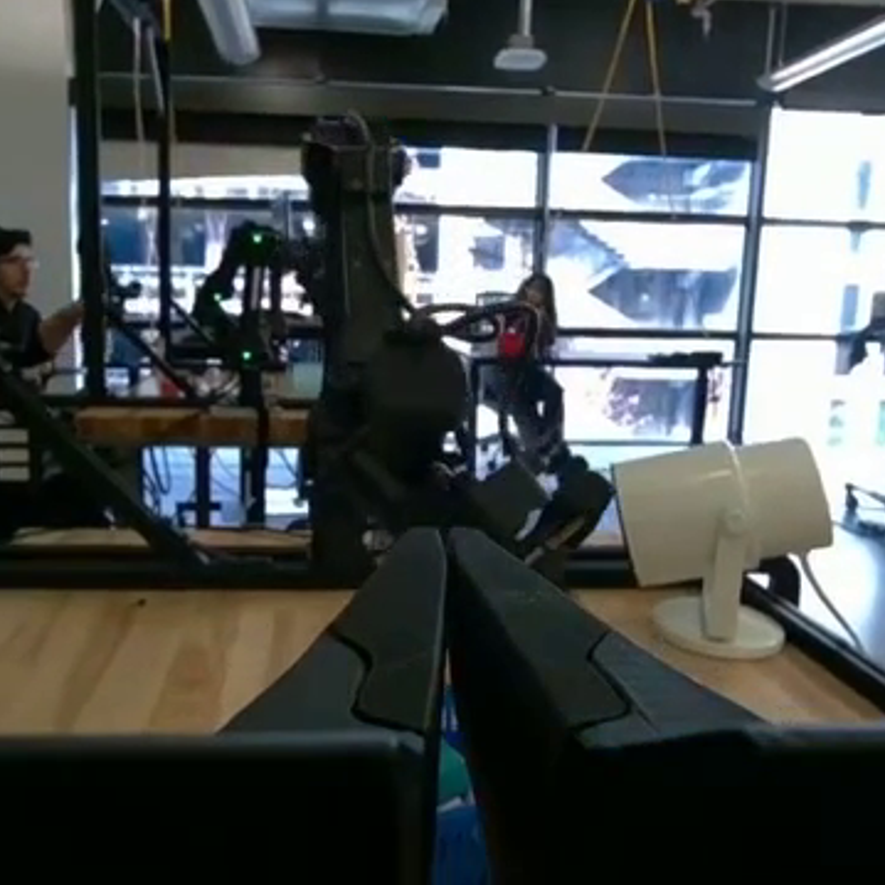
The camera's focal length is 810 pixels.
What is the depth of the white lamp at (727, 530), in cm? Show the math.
Physical size ≈ 16.7 cm
Edges: (709, 444), (755, 656)
Size in the image = sqrt((755 - 709)^2 + (656 - 444)^2) = 217 px
Depth = focal length * physical size / size in the image = 810 * 16.7 / 217 = 62.3 cm
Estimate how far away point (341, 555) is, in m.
0.748
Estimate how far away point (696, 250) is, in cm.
408.5
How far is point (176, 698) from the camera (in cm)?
53.8
